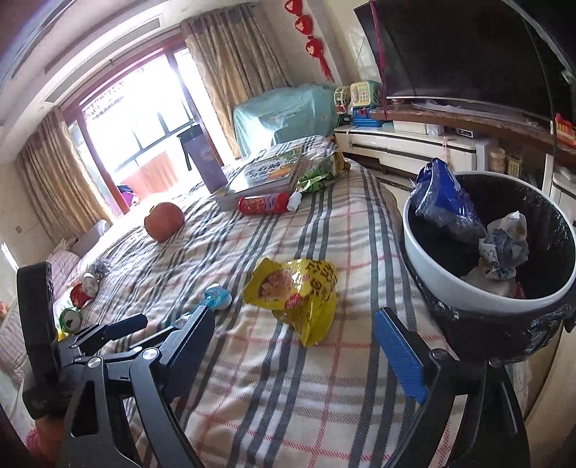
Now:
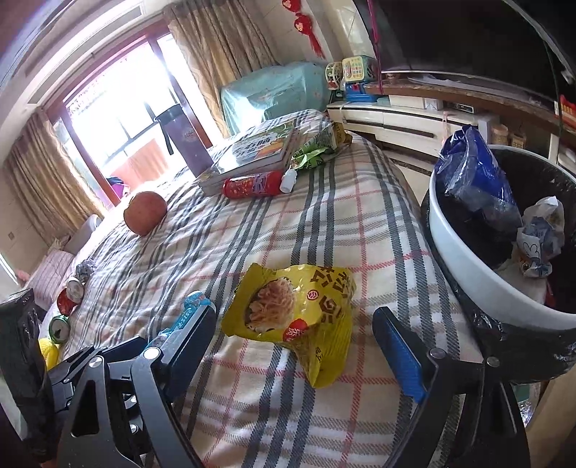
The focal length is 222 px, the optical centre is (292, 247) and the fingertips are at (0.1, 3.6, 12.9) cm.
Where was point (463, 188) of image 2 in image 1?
[429, 208]
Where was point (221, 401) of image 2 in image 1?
[231, 366]
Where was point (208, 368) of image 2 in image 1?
[222, 341]
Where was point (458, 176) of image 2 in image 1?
[423, 199]
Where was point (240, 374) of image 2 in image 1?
[248, 345]
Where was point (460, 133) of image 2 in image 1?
[430, 164]
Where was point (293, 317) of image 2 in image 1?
[292, 292]
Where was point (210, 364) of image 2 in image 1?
[224, 338]
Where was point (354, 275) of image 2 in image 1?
[339, 272]
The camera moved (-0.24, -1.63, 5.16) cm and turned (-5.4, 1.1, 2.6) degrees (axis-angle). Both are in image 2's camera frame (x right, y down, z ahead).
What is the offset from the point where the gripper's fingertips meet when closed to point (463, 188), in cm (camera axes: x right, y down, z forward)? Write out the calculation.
In image 1: (429, 208)
Lens distortion: too large to triangulate
Estimated depth: about 11.6 cm
Right of the camera: about 11.8 cm
Down from the camera: about -4.1 cm
From the fingertips = (right, down, depth) - fingertips = (11.8, -4.1, 11.6) - (0.1, 3.6, 12.9) = (11.7, -7.7, -1.3) cm
Would the fingertips close on that exact spot? no
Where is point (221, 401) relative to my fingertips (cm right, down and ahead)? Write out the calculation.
In image 1: (231, 366)
Lens distortion: too large to triangulate
Estimated depth: about 11.5 cm
Right of the camera: about -4.7 cm
Down from the camera: about 10.2 cm
From the fingertips = (right, down, depth) - fingertips = (-4.7, 10.2, 11.5) - (0.1, 3.6, 12.9) = (-4.8, 6.6, -1.4) cm
Would the fingertips close on that exact spot? no
